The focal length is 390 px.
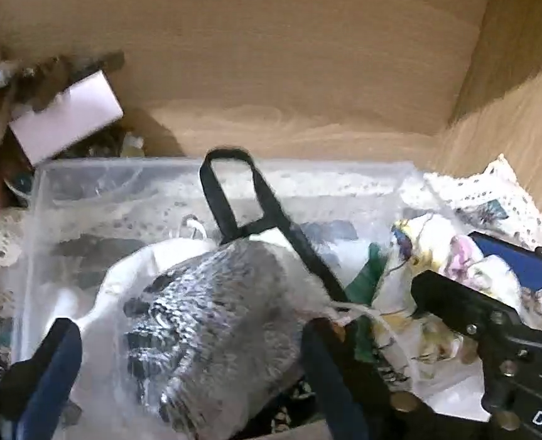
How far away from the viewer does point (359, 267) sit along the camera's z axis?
29.4 centimetres

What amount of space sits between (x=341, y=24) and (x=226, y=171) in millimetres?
222

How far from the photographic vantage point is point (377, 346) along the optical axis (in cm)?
15.2

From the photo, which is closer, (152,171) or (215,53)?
(152,171)

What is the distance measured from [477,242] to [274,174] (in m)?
0.128

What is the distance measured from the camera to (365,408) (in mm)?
77

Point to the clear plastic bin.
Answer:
[42,221]

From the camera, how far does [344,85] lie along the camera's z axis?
385 mm

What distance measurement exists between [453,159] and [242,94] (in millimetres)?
315

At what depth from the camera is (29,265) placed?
132 mm

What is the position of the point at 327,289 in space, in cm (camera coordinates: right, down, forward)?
(2.9, 3.4, 18.8)

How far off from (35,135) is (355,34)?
306 millimetres

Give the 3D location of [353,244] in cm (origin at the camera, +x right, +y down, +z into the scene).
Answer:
(6.8, 2.0, 31.1)

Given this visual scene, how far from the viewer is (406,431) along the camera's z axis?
0.230 ft

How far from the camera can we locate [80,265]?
22.2 cm

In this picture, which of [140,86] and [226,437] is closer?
[226,437]

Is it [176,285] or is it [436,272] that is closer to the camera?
[176,285]

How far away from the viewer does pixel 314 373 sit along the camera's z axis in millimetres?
102
